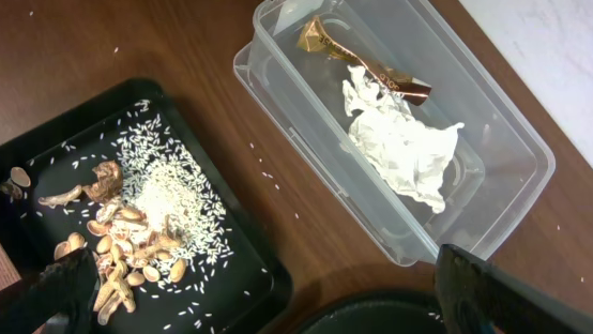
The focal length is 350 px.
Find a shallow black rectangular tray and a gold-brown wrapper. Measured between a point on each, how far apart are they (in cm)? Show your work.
Shallow black rectangular tray: pixel (29, 233), depth ~ 32.6 cm
Gold-brown wrapper: pixel (315, 41), depth ~ 42.5 cm
Gap in the image plane ~ 35.3 cm
Depth gap = 42.5 - 32.6 = 9.9 cm
Straight-line distance = sqrt(gap in the image plane**2 + depth gap**2) = sqrt(35.3**2 + 9.9**2) = 36.7 cm
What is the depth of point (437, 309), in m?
0.396
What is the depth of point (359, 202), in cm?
40.0
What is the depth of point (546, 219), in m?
0.474
